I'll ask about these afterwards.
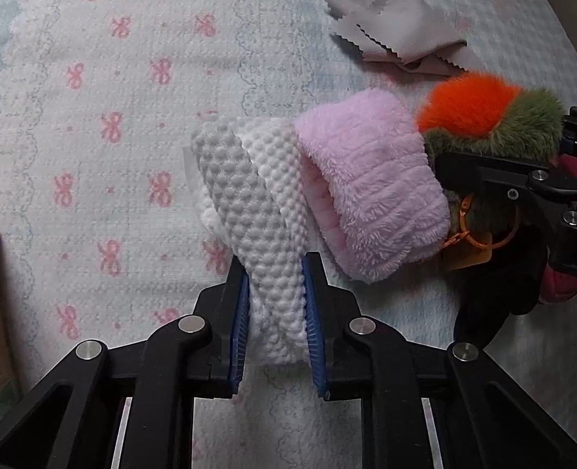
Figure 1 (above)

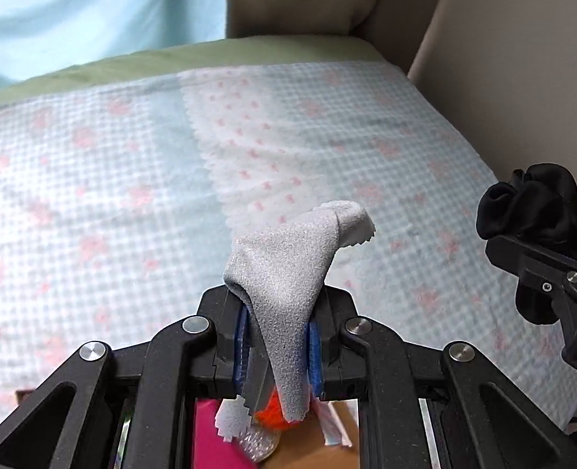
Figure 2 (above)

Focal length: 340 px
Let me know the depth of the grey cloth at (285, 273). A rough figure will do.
9 cm
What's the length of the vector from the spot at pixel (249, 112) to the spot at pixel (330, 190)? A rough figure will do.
21 cm
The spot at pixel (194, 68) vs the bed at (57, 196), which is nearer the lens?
the bed at (57, 196)
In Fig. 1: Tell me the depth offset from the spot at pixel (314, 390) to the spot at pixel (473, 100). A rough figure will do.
-3 cm
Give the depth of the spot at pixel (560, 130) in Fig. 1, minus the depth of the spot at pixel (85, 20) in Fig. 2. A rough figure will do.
-54 cm
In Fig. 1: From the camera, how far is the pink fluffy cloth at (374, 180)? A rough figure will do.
12 cm
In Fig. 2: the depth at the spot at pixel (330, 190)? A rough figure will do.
54 cm
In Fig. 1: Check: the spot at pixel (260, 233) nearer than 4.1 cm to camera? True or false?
false
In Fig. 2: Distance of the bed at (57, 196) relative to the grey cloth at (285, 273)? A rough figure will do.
50 cm
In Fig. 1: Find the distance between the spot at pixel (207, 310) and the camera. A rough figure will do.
9 cm
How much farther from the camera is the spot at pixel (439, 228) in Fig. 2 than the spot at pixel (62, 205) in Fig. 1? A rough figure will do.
41 cm
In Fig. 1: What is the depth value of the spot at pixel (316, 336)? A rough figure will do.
8 cm
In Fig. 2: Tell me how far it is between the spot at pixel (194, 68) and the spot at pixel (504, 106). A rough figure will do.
75 cm
